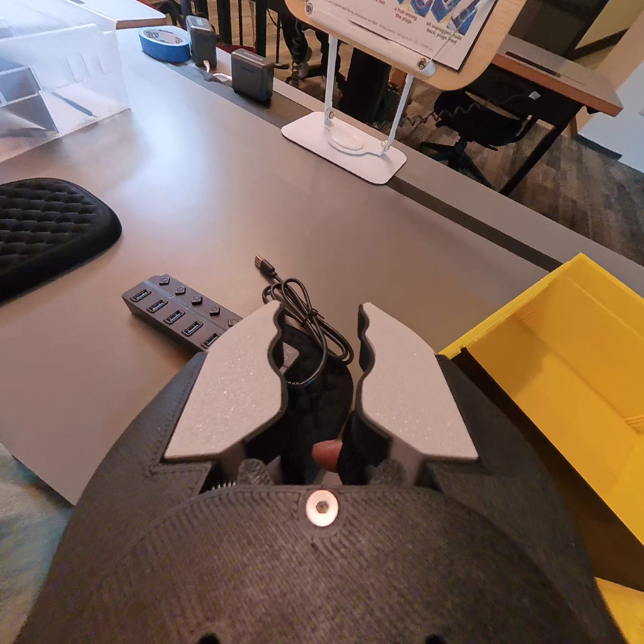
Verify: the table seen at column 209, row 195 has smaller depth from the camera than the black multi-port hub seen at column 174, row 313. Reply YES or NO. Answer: NO
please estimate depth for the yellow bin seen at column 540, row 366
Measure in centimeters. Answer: 33.3 centimeters from the camera.
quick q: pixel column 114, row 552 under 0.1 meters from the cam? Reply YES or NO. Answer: YES
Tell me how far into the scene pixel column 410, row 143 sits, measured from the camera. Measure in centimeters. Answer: 226.4 centimeters from the camera.
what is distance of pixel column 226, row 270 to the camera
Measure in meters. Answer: It's roughly 0.314 meters from the lens.
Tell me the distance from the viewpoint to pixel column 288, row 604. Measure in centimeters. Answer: Approximately 3.9 centimeters.
